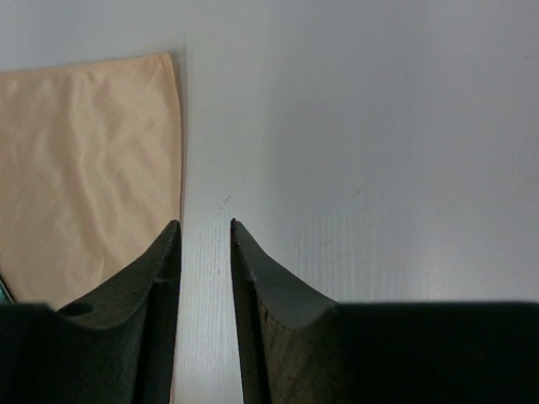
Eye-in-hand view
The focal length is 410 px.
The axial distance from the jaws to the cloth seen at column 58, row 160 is 19.7 centimetres.
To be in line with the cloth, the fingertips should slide 15.2 centimetres left.
